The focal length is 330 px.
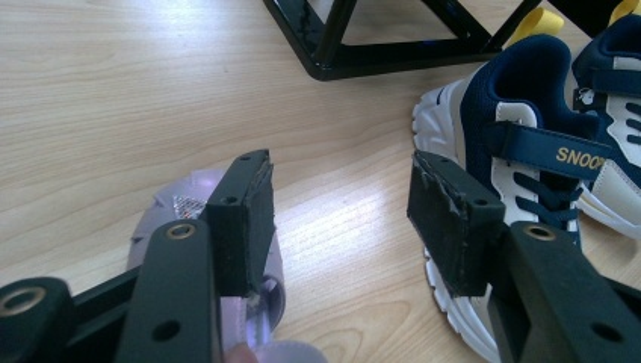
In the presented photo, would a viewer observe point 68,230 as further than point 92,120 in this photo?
No

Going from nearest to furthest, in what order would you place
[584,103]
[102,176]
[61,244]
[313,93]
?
[61,244], [102,176], [313,93], [584,103]

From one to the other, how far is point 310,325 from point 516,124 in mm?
154

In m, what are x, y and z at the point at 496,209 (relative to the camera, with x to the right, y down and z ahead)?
(0.041, 0.007, 0.076)

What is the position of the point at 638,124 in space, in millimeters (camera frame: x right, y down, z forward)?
(266, -48, 273)

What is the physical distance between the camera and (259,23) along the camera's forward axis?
29.9 cm

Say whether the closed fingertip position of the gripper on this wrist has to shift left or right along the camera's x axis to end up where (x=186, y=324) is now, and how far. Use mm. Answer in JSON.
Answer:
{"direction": "left", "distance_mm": 31}

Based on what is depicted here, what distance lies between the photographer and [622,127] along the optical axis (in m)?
0.277

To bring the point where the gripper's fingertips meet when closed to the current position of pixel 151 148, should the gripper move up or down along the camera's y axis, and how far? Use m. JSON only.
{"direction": "up", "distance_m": 0.022}

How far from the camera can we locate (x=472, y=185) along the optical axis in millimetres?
86

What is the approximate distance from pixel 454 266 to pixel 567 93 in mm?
334

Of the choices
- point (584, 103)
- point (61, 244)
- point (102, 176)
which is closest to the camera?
point (61, 244)

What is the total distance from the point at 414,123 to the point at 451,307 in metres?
0.151

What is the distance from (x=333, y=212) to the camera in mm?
217

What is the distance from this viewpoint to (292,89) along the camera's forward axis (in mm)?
266

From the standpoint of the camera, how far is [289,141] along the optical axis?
23.7 centimetres

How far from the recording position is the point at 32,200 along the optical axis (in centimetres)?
16.7

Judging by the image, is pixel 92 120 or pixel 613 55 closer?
pixel 92 120

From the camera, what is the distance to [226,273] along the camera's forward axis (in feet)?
0.267

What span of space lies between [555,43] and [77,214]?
30.1cm

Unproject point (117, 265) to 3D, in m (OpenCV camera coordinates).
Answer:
(-0.102, 0.042, 0.163)

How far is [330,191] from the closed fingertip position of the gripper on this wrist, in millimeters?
114

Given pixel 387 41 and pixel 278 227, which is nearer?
pixel 278 227

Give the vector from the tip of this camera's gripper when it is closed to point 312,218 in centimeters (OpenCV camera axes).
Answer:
(-1.5, 2.2, 9.8)

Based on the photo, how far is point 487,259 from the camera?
0.080 m

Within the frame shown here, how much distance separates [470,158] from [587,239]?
161 mm

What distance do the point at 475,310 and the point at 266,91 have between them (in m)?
0.206
